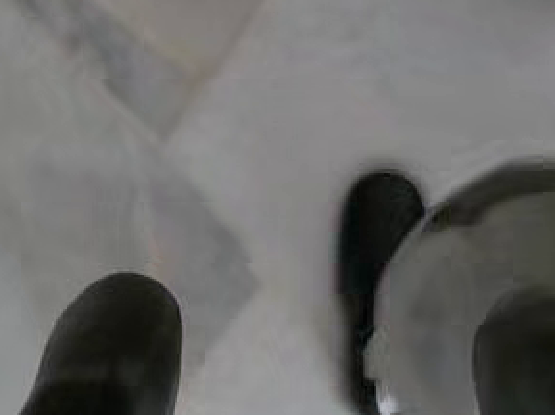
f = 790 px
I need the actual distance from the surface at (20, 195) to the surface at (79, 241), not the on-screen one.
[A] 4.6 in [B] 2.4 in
B
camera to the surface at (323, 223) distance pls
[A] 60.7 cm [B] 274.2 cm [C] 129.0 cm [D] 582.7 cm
A
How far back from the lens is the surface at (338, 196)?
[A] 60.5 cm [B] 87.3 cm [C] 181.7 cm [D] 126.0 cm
A
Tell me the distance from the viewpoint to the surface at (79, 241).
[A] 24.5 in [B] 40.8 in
A
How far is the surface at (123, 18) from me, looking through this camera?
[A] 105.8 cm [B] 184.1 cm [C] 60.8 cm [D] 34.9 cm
C
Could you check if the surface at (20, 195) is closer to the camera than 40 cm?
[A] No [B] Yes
A
